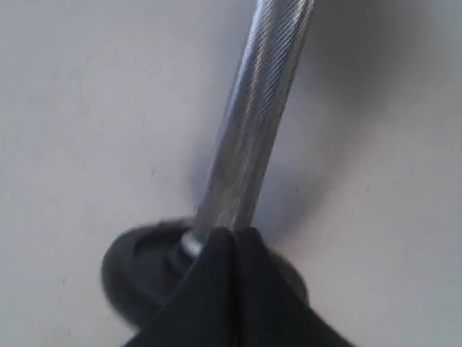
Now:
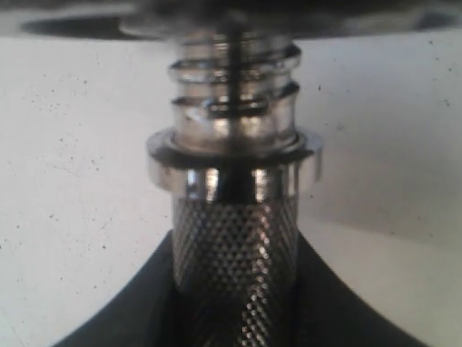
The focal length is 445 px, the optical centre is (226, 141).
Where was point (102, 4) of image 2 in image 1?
out of view
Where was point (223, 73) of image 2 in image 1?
out of view
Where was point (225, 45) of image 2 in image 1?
out of view
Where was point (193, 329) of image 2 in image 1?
moved
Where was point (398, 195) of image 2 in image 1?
[339, 50]
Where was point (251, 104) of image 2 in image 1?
out of view
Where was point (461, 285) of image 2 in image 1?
[370, 110]
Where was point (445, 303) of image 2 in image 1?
[358, 122]
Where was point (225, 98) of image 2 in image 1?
out of view
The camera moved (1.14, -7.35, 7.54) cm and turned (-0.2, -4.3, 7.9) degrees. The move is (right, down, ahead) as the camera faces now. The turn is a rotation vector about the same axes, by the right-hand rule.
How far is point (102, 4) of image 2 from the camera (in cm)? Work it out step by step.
In image 1: out of view, so can't triangulate
Depth by eye ~ 6.0 cm
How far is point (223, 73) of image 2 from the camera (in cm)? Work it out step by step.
In image 1: out of view, so can't triangulate
Depth by eye ~ 7.7 cm
